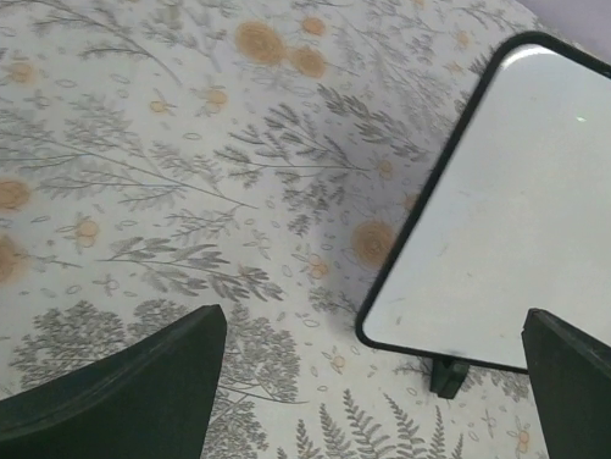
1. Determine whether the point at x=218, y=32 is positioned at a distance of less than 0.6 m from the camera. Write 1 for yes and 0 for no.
1
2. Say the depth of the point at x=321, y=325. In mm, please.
354
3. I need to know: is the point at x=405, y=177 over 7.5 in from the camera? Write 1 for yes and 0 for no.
1
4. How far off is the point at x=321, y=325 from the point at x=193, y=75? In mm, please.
199
